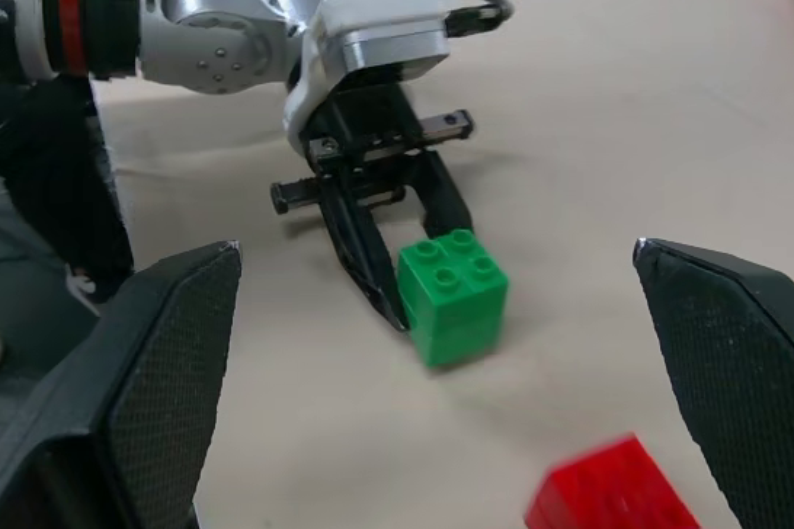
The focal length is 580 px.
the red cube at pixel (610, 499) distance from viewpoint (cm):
15
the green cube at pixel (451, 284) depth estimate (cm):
20
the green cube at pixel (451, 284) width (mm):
39
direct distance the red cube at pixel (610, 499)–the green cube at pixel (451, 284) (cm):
8
